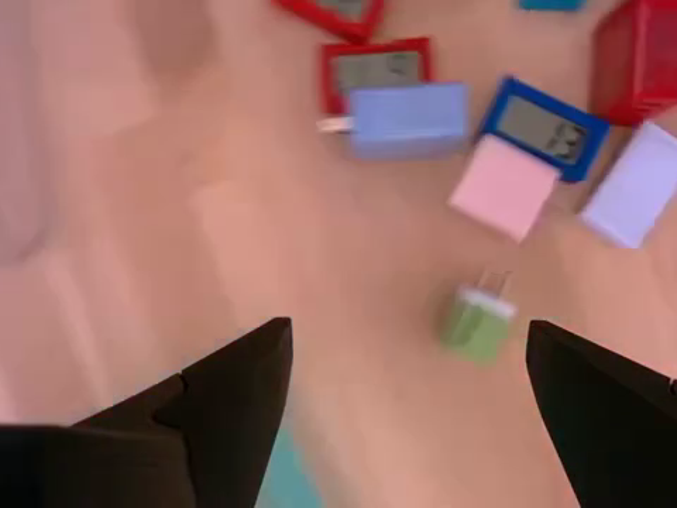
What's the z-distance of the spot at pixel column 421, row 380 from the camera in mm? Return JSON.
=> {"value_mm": 258}
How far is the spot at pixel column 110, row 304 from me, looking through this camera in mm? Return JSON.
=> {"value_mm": 271}
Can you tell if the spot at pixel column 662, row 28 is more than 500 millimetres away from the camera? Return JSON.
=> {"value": false}
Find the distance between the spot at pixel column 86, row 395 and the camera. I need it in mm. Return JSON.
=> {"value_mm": 272}
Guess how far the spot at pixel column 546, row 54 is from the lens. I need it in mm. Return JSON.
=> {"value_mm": 253}
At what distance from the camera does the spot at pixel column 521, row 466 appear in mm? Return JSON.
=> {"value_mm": 254}
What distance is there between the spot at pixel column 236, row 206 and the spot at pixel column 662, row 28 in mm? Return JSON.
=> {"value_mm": 235}
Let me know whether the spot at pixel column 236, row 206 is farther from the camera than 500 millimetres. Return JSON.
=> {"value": false}
